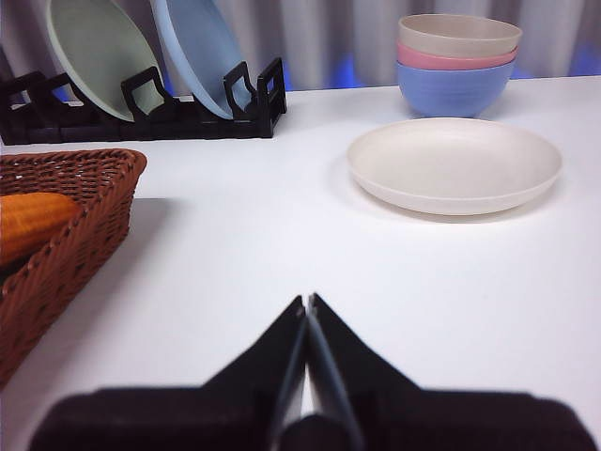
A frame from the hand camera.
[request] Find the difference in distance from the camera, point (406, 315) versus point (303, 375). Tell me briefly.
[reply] 161 mm more distance.
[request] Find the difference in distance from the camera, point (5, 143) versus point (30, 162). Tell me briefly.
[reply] 245 mm more distance.
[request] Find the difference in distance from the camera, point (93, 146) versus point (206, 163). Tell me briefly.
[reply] 84 mm more distance.
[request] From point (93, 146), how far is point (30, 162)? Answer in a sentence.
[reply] That's roughly 223 mm.
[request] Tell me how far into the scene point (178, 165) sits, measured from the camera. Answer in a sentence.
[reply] Its depth is about 520 mm.
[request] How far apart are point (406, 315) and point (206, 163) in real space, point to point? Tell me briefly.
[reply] Estimated: 335 mm.
